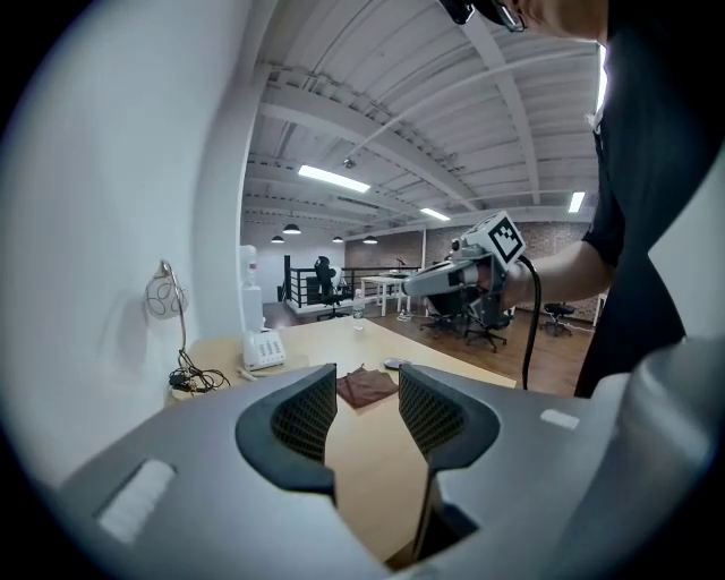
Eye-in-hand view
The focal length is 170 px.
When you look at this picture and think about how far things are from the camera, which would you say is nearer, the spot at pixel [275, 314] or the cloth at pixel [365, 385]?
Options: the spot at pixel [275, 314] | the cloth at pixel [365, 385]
the cloth at pixel [365, 385]
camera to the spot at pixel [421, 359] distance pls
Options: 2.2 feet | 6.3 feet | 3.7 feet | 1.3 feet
2.2 feet
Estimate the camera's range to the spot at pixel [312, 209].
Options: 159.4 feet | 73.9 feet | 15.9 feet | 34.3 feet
15.9 feet
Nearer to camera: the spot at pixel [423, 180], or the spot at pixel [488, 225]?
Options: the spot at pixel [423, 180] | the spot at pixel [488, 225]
the spot at pixel [488, 225]
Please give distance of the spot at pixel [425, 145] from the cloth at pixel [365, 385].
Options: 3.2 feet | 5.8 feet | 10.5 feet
10.5 feet
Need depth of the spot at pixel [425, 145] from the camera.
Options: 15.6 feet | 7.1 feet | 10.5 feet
7.1 feet
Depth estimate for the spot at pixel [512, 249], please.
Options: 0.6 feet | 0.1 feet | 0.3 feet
0.6 feet
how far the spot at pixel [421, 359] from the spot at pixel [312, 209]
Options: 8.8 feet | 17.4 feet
17.4 feet
